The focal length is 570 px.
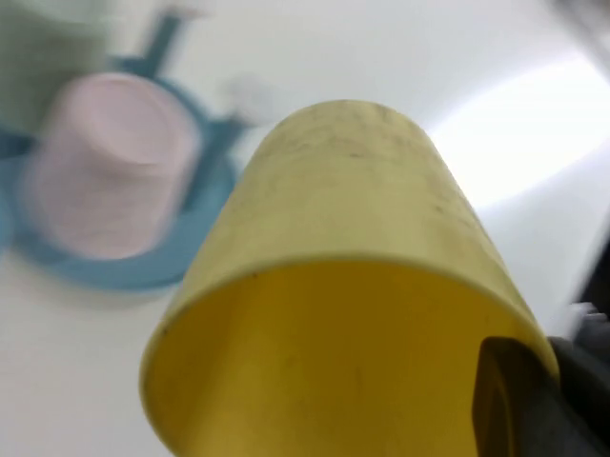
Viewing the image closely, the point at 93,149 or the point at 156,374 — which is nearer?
the point at 156,374

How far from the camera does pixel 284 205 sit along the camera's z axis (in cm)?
10.8

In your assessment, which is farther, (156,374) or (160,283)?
(160,283)

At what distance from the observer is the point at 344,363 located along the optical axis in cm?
15.5

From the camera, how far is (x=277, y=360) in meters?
0.153

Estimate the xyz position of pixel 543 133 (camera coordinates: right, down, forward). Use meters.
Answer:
(0.301, -0.128, 0.722)

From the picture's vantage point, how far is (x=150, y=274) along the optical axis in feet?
1.346

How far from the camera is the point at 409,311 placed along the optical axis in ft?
0.515

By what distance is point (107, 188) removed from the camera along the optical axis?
28.6 centimetres

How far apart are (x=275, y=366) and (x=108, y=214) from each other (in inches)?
7.23

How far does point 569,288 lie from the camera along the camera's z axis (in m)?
0.623

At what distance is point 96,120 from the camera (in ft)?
0.901

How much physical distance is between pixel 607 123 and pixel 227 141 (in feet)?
2.127

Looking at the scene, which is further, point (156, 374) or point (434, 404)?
point (434, 404)

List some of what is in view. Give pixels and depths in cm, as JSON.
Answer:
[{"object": "cup", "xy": [343, 237], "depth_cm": 9.4}]

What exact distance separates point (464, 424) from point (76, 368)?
0.982 ft

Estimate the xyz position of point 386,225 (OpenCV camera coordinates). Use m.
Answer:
(0.015, -0.002, 0.099)

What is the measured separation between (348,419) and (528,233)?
540 millimetres
